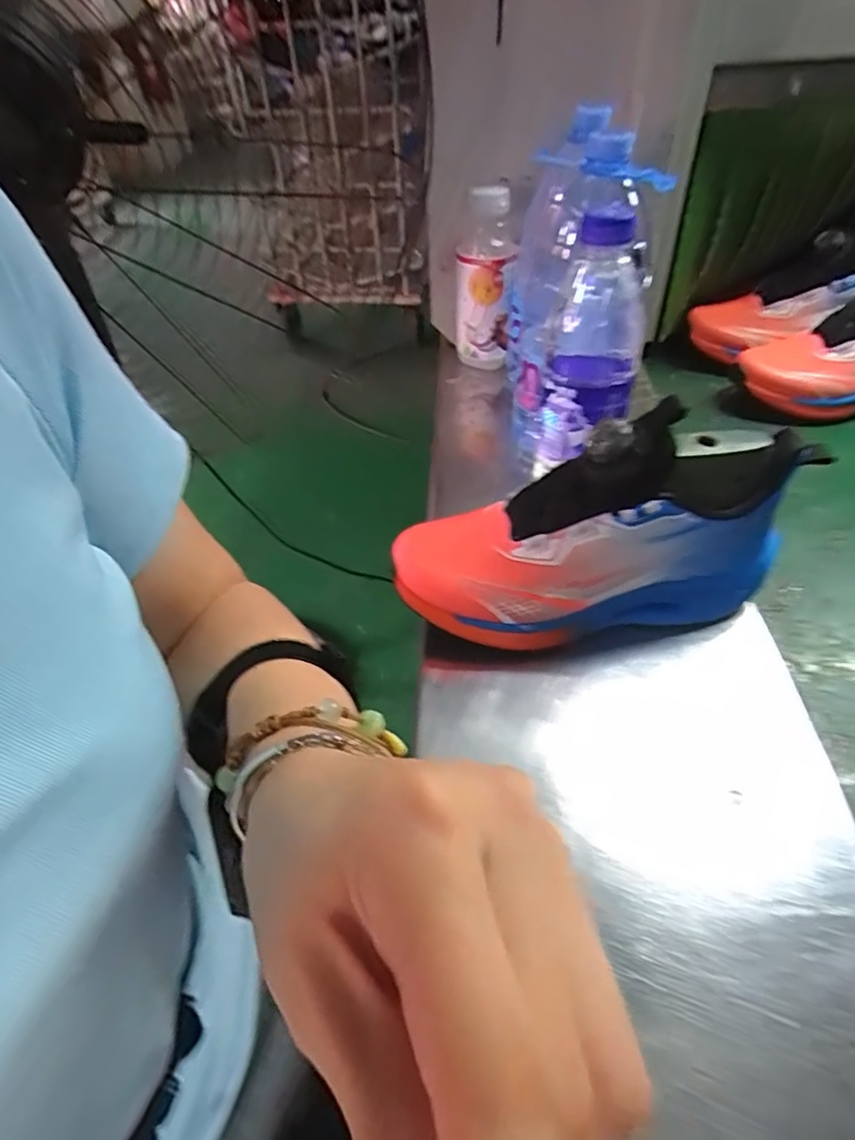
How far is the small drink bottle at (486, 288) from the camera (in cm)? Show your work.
Edge pixels: (488, 184), (480, 369)
Real span parallel to the image plane: about 20.2 cm
Span in pixels = sqrt((488 - 480)^2 + (369 - 184)^2) = 185 px
Focal length: about 600 px
Distance = focal length * real span / span in pixels = 600 * 20.2 / 185 = 65.5 cm
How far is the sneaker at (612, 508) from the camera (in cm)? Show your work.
Edge pixels: (449, 634), (811, 443)
Real span parallel to the image plane: about 26.8 cm
Span in pixels = sqrt((811 - 449)^2 + (634 - 443)^2) = 409 px
Distance = focal length * real span / span in pixels = 600 * 26.8 / 409 = 39.3 cm
